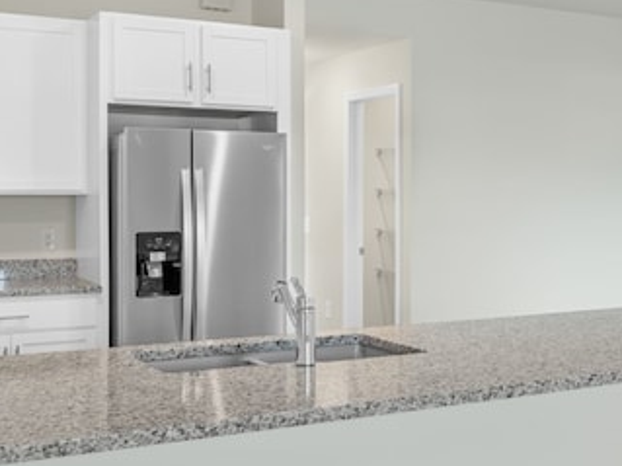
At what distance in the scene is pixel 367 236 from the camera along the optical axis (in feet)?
25.1

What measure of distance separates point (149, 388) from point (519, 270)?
4686 millimetres

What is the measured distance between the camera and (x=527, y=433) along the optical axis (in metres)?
2.56

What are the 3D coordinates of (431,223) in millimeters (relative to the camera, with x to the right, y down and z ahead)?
(773, -62, 6254)

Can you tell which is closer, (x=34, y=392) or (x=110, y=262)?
(x=34, y=392)

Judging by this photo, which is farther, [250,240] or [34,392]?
[250,240]

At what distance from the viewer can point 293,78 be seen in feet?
16.8

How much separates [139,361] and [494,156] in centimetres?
427

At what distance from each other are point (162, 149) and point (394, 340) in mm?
1999

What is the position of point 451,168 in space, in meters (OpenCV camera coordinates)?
(0.91, -0.42, 6.31)

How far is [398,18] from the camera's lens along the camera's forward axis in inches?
240

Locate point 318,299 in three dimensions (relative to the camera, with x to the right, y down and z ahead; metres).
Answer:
(0.07, 0.56, 8.37)

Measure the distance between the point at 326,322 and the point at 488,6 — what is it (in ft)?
10.1

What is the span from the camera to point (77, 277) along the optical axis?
16.4 feet

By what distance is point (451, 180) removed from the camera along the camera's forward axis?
20.7 ft

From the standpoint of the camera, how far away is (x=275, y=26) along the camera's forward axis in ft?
16.9

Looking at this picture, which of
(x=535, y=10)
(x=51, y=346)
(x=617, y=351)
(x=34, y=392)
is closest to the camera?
(x=34, y=392)

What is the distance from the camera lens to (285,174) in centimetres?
478

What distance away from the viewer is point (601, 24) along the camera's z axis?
22.4ft

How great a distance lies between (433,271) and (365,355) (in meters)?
3.38

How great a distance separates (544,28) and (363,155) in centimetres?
177

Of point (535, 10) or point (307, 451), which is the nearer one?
point (307, 451)

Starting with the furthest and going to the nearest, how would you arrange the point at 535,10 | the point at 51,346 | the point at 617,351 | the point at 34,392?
the point at 535,10
the point at 51,346
the point at 617,351
the point at 34,392
